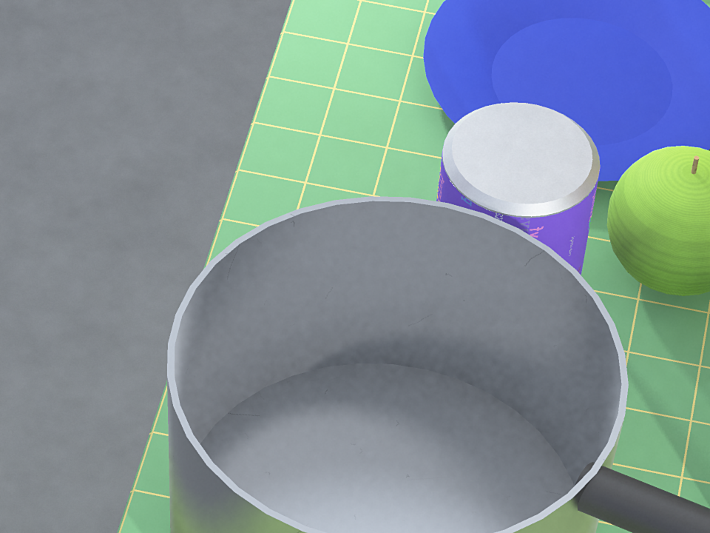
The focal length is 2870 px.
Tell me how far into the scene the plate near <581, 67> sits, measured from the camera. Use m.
1.53
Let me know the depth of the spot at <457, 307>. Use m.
1.35
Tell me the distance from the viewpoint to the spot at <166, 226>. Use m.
2.66
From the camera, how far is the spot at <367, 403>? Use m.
1.37
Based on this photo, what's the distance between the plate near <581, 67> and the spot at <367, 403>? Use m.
0.26
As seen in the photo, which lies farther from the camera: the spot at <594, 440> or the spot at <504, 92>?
spot at <504, 92>
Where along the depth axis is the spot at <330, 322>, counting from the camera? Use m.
1.36
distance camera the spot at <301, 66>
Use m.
1.53
